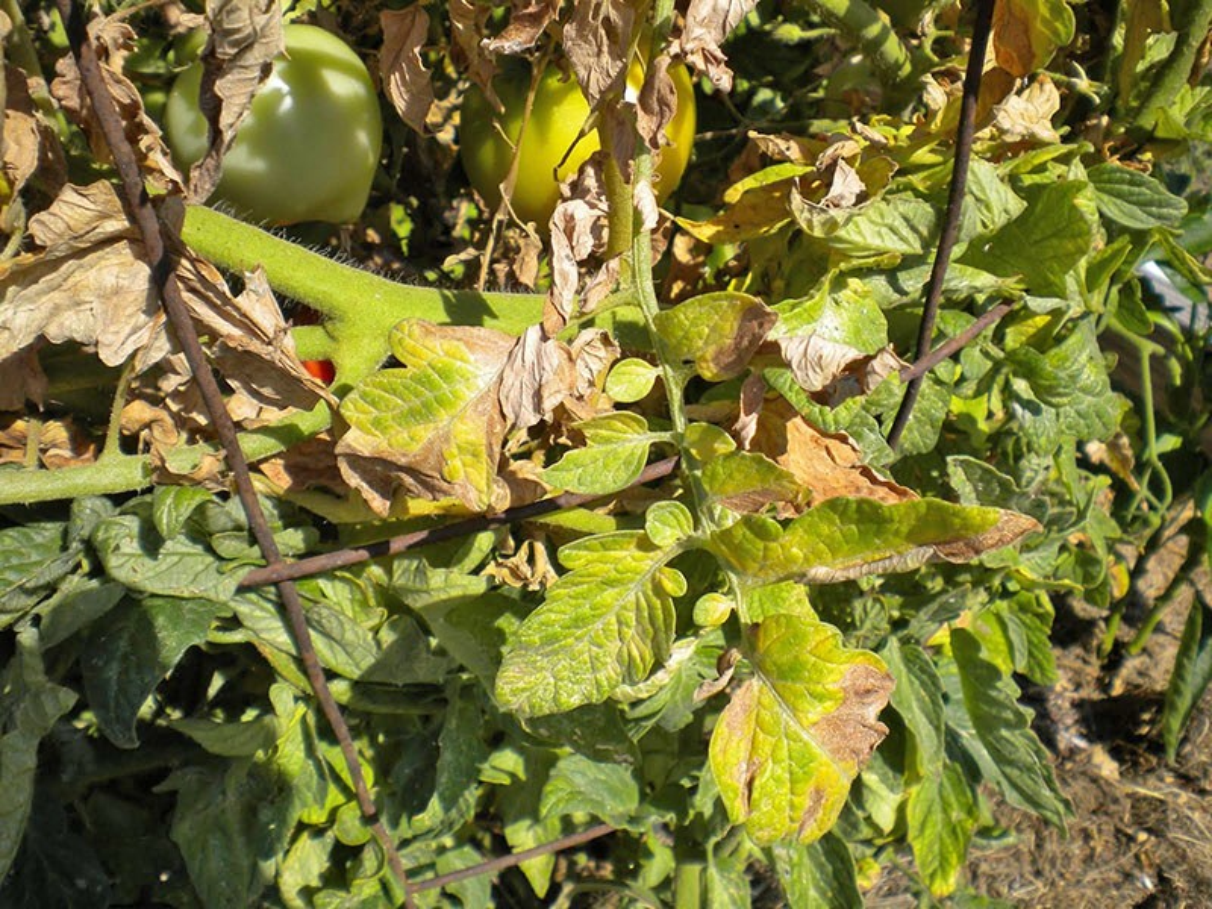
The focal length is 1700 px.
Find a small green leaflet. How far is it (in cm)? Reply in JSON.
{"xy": [862, 538], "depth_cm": 40.1}
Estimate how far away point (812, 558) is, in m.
0.409
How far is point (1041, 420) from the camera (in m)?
0.552
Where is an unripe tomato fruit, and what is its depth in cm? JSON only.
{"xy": [553, 137], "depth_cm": 53.7}
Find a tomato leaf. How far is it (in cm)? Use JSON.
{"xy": [799, 730], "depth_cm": 41.0}
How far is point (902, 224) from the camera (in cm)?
48.3
